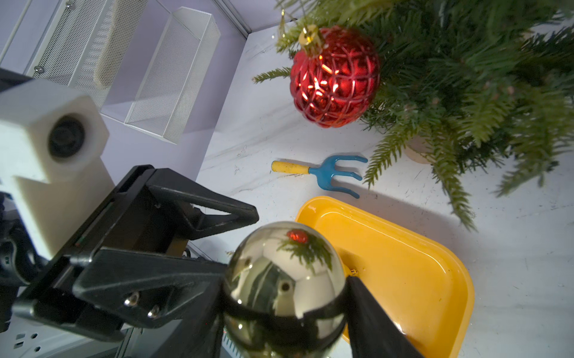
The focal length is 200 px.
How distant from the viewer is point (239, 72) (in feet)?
2.387

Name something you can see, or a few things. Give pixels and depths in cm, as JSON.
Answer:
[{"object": "yellow handle", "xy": [291, 168], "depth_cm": 47.0}, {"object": "shiny gold ornament", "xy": [284, 269], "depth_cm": 8.0}]

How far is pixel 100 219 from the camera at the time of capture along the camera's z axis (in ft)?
0.427

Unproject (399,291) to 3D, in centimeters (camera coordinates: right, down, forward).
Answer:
(18.1, 17.0, 31.5)

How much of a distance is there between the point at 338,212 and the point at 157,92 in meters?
0.546

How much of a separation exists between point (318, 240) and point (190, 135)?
69.3 centimetres

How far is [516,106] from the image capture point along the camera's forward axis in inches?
4.72

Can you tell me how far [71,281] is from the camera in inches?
4.37

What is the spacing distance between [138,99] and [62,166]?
540mm

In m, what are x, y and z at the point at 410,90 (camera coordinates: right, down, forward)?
(0.091, -0.056, 0.144)

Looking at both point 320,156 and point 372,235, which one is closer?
point 372,235

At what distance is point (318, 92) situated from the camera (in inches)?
4.69

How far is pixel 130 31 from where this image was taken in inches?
16.16

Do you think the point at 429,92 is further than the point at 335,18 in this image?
Yes

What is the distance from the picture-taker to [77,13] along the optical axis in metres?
0.412

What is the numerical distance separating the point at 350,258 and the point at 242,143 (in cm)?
42.0

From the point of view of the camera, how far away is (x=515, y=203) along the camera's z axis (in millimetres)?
272

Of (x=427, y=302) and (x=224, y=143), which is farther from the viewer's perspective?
(x=224, y=143)
